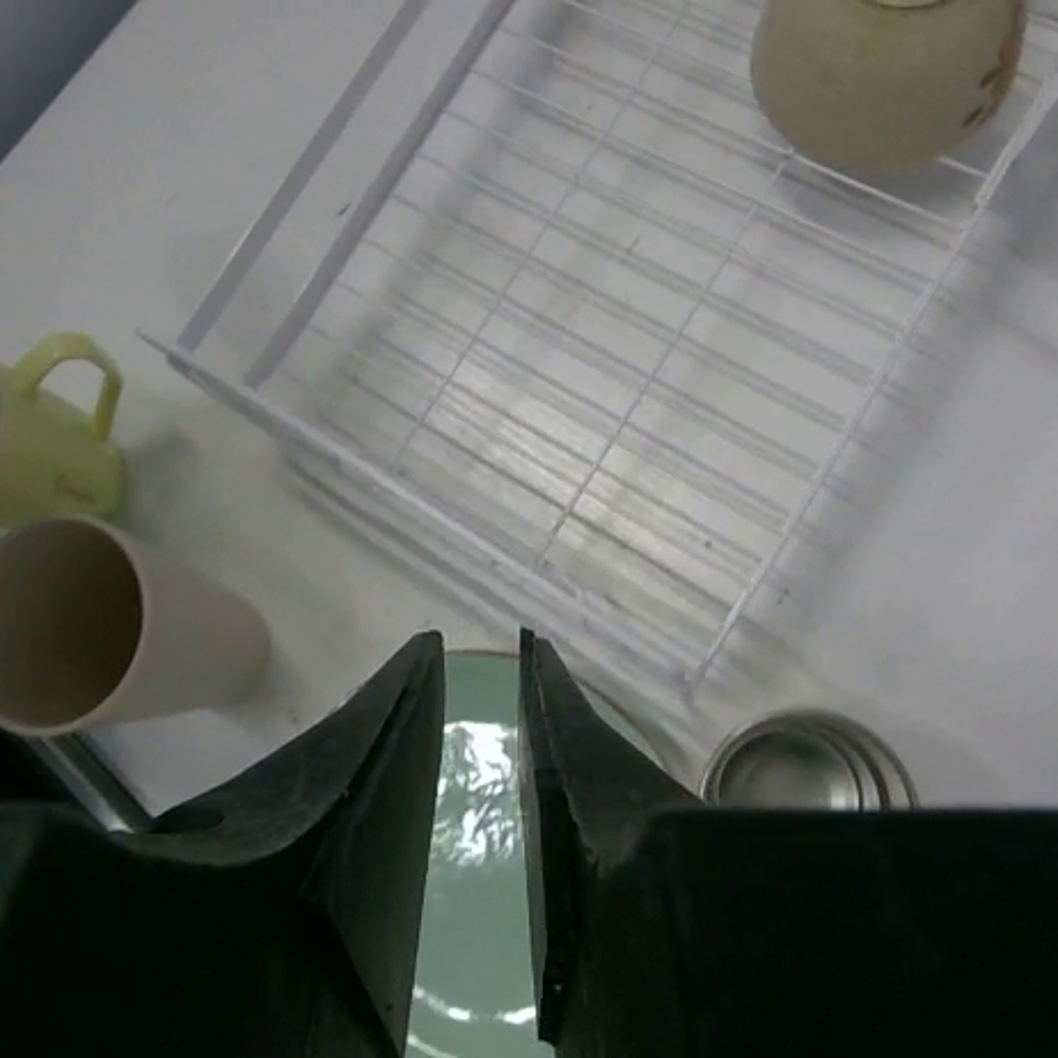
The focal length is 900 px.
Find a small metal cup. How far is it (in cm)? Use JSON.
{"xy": [804, 756], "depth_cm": 35.2}
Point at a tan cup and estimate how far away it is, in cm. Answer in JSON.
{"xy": [88, 630], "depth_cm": 41.7}
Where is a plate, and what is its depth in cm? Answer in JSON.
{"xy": [475, 1047], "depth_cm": 39.6}
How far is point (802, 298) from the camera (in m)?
0.45
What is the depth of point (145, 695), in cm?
35.7
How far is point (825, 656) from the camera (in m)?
0.41
